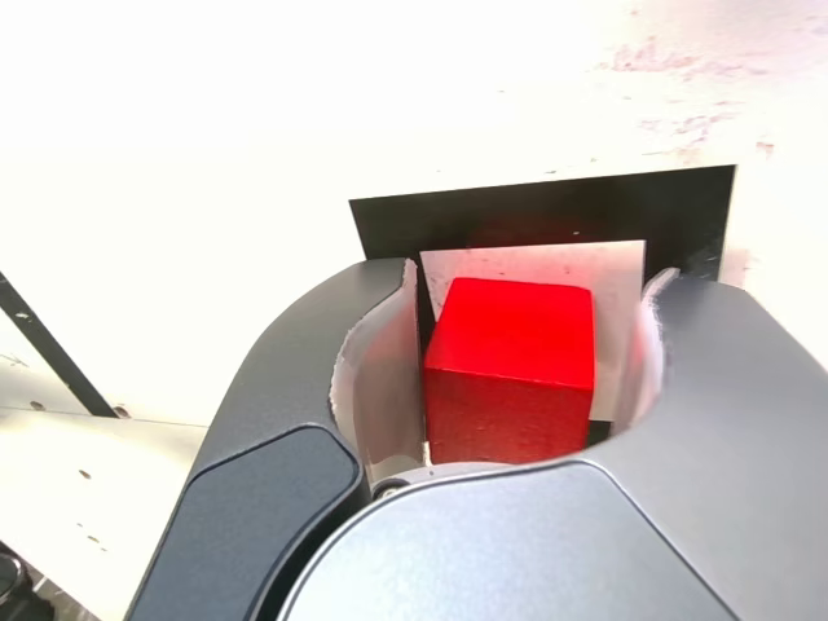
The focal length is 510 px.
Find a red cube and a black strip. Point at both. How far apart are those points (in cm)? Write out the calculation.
Red cube: at (510, 359), depth ≈ 12.2 cm
Black strip: at (75, 384), depth ≈ 25.7 cm
Gap in the image plane ≈ 19.8 cm
Depth gap = 25.7 − 12.2 = 13.5 cm
Distance = √(gap in the image plane² + depth gap²) = √(19.8² + 13.5²) = 24.0 cm
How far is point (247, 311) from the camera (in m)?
0.187
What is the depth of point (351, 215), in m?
0.150
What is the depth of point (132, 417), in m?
0.262
